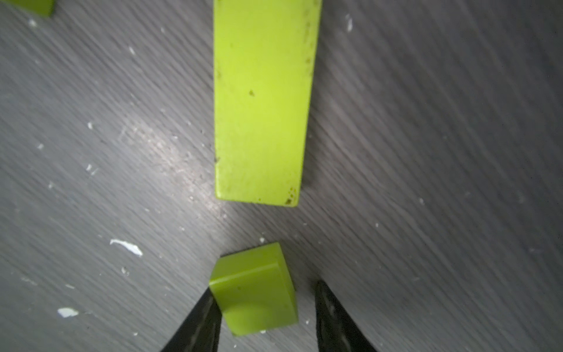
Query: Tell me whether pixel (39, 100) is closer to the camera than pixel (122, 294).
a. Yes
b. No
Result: a. Yes
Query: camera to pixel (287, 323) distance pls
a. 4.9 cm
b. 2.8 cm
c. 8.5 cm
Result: c. 8.5 cm
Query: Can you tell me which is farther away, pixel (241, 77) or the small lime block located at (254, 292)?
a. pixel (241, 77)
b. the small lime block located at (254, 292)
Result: b. the small lime block located at (254, 292)
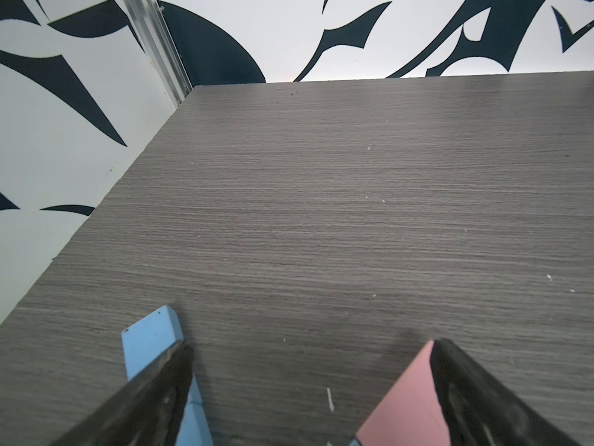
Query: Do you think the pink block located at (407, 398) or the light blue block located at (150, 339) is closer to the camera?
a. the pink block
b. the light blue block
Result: a. the pink block
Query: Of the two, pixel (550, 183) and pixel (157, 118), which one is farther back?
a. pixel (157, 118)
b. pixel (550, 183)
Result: a. pixel (157, 118)
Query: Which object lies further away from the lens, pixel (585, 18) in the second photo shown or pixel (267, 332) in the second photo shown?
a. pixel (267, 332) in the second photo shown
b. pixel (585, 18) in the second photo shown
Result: b. pixel (585, 18) in the second photo shown
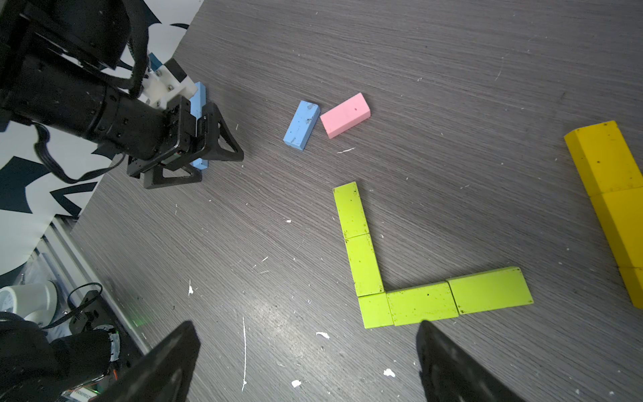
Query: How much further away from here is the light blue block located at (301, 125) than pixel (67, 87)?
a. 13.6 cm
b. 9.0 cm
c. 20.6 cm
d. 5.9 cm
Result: a. 13.6 cm
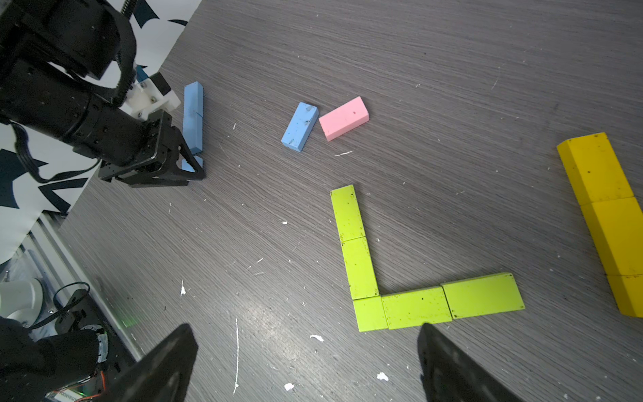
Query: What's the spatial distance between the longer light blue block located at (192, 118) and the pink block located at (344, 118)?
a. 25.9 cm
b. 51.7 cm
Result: a. 25.9 cm
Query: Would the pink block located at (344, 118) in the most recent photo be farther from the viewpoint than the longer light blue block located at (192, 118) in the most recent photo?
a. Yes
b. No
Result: b. No
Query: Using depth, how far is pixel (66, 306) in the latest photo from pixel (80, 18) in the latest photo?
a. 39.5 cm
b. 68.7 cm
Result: a. 39.5 cm
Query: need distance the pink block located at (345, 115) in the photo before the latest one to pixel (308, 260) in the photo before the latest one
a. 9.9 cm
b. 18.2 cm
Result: b. 18.2 cm
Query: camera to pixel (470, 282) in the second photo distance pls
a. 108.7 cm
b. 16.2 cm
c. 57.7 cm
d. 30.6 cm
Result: b. 16.2 cm
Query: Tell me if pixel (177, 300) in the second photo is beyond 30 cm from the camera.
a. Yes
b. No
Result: b. No
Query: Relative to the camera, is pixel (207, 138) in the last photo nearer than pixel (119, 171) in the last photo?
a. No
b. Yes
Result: a. No
